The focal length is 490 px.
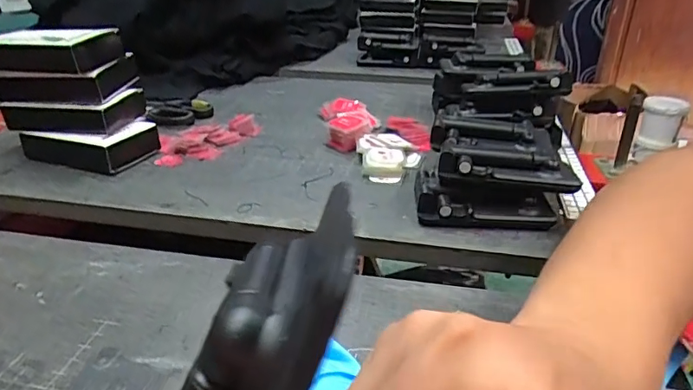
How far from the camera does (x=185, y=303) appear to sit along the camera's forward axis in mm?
309

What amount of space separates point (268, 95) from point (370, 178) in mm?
314

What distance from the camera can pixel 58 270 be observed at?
341 mm

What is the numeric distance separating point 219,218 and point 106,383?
16.6 centimetres

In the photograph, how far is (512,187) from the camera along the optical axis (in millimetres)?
380

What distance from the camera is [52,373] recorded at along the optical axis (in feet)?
0.861

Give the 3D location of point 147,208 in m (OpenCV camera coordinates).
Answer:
(-0.167, 0.011, 0.413)

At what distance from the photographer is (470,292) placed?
31.7 centimetres

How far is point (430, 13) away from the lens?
107.8cm

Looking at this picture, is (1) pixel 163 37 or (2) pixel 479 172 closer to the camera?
(2) pixel 479 172

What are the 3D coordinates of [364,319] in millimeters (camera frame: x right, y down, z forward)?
(11, 75, 297)

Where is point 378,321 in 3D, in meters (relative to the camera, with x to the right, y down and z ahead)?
(0.019, 0.075, 0.294)

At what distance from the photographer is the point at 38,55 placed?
1.464 ft

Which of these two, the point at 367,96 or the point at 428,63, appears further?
the point at 428,63

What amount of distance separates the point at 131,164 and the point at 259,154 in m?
0.127

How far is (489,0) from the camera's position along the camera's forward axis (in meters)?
1.170

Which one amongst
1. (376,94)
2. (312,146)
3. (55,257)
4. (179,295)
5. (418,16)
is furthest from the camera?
(418,16)

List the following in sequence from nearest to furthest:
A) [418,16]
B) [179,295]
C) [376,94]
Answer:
[179,295] → [376,94] → [418,16]

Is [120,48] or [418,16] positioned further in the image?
[418,16]

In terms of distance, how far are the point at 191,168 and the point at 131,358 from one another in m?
0.246

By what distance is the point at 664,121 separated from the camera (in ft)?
4.788

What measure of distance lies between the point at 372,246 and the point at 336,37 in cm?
72.6
